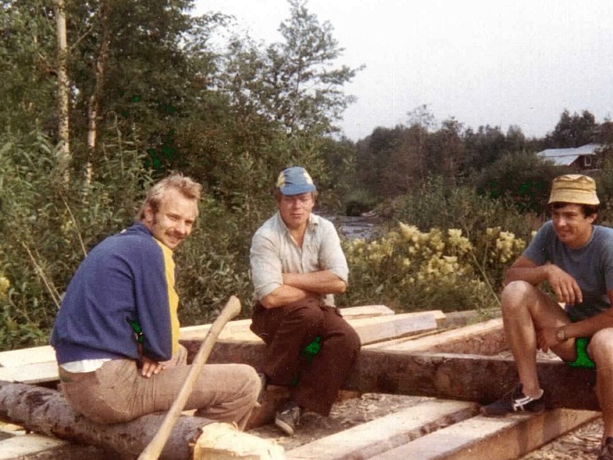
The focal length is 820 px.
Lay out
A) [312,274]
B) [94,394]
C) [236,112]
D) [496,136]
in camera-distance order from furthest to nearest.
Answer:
[496,136], [236,112], [312,274], [94,394]

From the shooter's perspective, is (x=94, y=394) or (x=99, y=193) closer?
(x=94, y=394)

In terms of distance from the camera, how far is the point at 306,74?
174 inches

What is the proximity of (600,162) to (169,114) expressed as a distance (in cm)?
473

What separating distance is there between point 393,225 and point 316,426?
4.75m

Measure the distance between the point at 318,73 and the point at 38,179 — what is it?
198cm

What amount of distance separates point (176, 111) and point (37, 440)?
2.80m

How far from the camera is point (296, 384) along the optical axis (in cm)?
377

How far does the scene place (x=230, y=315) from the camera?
305 centimetres

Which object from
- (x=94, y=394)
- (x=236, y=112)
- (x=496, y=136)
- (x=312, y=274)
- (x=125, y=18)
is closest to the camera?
(x=94, y=394)

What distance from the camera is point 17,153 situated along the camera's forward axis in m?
5.18

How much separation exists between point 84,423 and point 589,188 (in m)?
2.09

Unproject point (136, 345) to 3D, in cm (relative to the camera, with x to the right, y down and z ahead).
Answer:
(-58, 40, 282)

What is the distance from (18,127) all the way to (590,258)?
374cm

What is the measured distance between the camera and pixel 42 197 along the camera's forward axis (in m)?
5.11

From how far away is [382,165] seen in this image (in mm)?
7253

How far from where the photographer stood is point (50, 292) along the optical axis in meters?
4.76

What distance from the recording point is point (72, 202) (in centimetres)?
514

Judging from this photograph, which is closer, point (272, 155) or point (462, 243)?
point (272, 155)

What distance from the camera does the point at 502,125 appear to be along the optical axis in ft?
27.9

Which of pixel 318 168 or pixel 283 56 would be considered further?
pixel 318 168

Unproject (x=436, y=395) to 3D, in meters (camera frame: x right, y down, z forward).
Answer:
(0.59, 0.75, 3.73)

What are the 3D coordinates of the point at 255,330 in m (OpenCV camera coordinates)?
(-0.24, 0.47, 3.88)
